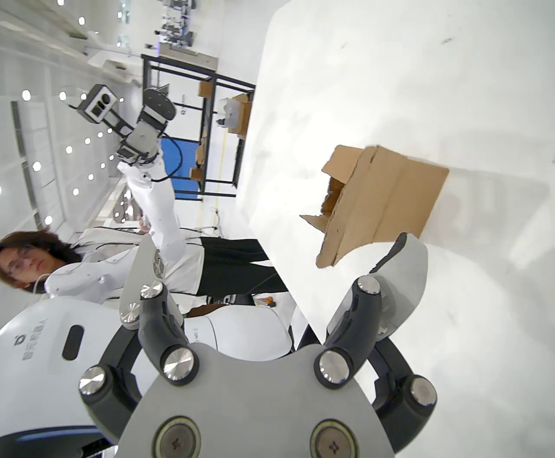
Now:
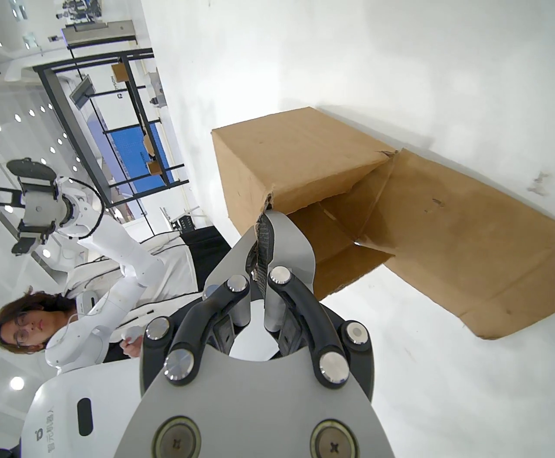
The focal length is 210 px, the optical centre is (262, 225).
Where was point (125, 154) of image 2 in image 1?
[165, 158]
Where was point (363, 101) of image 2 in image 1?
[451, 114]
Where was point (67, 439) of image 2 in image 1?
[49, 355]
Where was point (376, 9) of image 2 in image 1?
[471, 68]
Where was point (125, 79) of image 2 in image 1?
[206, 95]
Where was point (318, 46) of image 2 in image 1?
[426, 82]
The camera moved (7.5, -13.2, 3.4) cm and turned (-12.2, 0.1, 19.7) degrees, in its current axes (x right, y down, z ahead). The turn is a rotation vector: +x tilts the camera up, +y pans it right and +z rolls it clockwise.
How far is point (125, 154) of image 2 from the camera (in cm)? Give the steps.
Same point in image 1: (165, 158)
Lens distortion: small
Corrected for the turn = (165, 158) rotated by (12.2, -0.1, -19.7) degrees = (131, 147)
Disparity in y = 147 - 154 = -7 px, too small to triangulate
Estimated depth ≈ 358.4 cm
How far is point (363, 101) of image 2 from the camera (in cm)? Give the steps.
Same point in image 1: (451, 114)
Lens distortion: too large to triangulate
Estimated depth ≈ 12.3 cm
